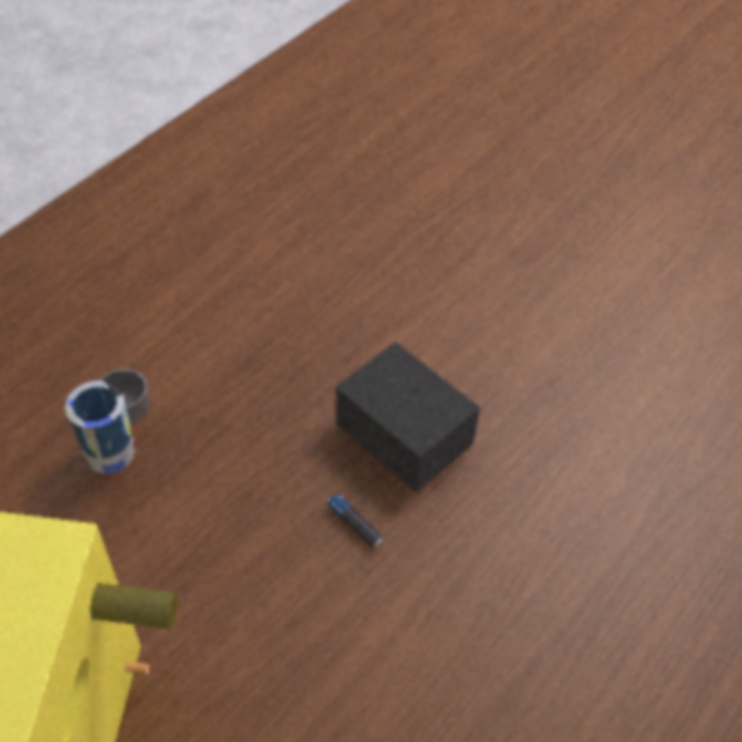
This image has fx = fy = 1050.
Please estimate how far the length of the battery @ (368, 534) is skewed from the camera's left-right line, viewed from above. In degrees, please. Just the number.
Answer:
47
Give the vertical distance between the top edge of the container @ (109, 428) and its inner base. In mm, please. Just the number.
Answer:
52
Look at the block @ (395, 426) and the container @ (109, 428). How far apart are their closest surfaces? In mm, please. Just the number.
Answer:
139
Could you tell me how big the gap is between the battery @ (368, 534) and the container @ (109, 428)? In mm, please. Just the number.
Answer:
138
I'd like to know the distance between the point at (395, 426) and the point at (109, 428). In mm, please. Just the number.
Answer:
184
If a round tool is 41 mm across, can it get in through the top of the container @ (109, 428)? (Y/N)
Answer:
N
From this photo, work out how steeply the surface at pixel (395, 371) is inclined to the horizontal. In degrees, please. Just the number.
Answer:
0
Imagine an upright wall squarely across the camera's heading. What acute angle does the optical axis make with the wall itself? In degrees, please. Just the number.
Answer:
38
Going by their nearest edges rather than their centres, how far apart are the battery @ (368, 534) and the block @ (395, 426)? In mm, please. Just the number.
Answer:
41
